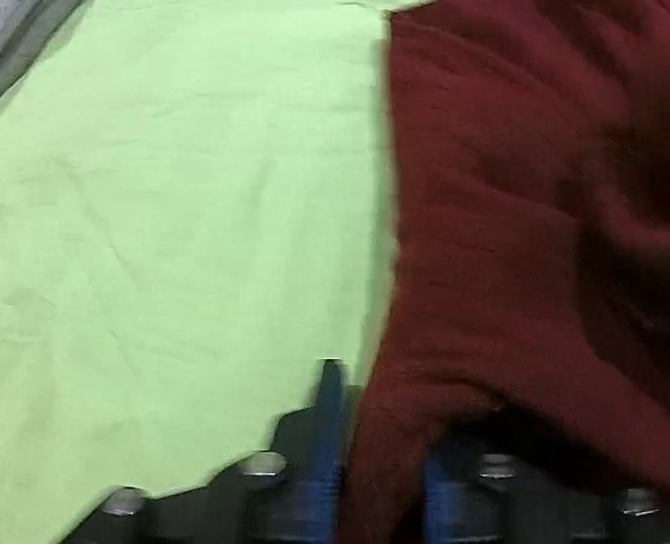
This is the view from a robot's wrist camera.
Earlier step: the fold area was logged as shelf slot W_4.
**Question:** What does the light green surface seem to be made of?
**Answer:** Woven fabric

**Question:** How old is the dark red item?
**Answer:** I can't tell its age from the photo.

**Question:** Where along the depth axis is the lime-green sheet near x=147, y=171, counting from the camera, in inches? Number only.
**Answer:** 6.8

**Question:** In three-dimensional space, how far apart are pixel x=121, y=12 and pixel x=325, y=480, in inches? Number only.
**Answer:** 11.3

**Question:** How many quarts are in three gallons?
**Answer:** There are 12 quarts in three gallons.

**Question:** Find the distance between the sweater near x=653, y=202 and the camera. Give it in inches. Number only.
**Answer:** 4.7

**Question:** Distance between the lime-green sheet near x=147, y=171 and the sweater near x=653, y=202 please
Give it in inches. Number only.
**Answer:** 7.3

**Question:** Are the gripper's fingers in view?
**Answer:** Yes, the gripper's fingers are visible at the bottom of the photo.

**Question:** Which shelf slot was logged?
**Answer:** The logged shelf slot was W_4.

